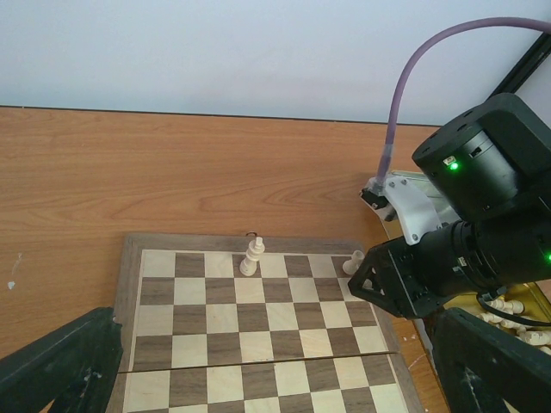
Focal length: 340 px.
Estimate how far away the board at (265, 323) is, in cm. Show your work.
True span ≈ 27.7 cm
Edge pixels: (121, 323), (391, 323)
Span in the image = 391 - 121 = 270 px
Depth = focal length * true span / span in the image = 340 * 27.7 / 270 = 34.9 cm
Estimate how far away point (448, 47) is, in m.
0.665
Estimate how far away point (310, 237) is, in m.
0.459
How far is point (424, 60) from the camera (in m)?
0.672
